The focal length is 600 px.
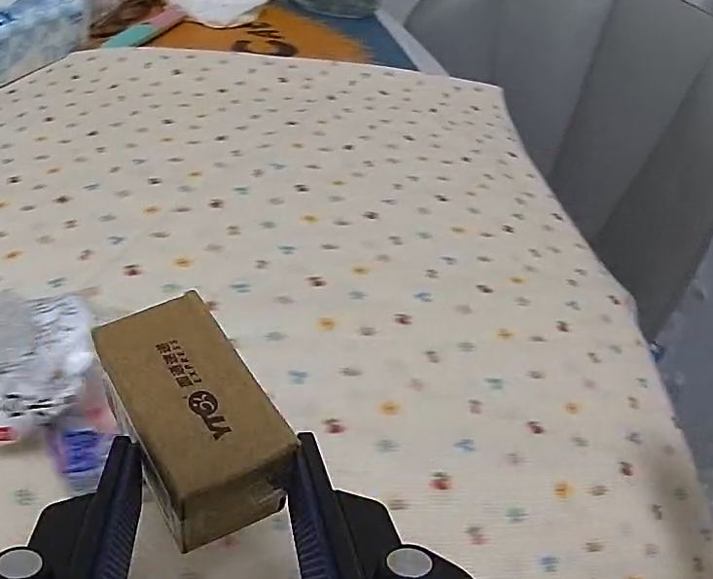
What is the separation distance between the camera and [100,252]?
0.280 m

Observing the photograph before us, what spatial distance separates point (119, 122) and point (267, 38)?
0.911ft

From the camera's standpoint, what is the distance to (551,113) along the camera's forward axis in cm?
76.1

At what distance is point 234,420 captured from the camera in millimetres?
112

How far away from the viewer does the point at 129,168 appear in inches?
13.68

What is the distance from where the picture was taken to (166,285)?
27.1 cm

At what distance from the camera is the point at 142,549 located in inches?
6.78

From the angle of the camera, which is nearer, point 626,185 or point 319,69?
point 319,69

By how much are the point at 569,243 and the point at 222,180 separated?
8.90 inches

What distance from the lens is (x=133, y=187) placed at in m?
0.331

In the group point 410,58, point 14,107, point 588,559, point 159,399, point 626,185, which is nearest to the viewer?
point 159,399

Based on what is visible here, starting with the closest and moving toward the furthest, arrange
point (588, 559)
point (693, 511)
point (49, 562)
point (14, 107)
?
point (49, 562) < point (588, 559) < point (693, 511) < point (14, 107)

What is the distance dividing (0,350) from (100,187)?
0.178 m

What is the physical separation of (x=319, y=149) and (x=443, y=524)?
275 mm

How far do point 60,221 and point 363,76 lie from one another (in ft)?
1.082

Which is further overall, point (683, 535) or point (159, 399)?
point (683, 535)

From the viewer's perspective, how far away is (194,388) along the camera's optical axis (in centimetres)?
11.5

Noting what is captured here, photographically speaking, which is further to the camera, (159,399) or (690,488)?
(690,488)

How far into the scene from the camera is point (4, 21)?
398 mm

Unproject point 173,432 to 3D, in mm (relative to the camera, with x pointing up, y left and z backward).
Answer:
(-27, 34, -108)

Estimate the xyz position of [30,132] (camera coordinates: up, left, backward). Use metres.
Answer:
(0.114, 0.225, -0.367)

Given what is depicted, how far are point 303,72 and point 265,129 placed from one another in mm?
126

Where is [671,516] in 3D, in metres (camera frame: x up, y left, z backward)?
(-0.095, -0.145, -0.225)
